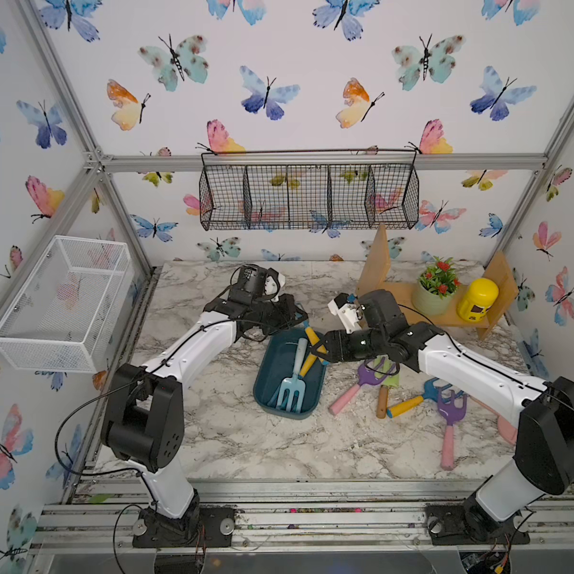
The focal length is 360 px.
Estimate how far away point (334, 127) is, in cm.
91.3
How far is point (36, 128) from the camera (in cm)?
77.6
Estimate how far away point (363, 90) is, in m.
0.85
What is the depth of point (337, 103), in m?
0.88
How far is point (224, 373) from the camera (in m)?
0.98
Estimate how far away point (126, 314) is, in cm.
117.9
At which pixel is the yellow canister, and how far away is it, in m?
(481, 293), 0.921 m
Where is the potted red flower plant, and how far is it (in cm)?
(441, 270), 90.1 cm
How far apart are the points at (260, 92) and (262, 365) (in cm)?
66.1
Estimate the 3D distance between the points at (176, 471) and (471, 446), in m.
0.67
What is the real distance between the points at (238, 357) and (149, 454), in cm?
54.7
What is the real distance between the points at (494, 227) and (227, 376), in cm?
93.9
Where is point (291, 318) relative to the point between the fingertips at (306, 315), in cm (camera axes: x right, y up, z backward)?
-3.4, -0.1, 10.9
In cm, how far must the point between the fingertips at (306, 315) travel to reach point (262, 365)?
17.7
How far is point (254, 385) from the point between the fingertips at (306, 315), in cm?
21.5
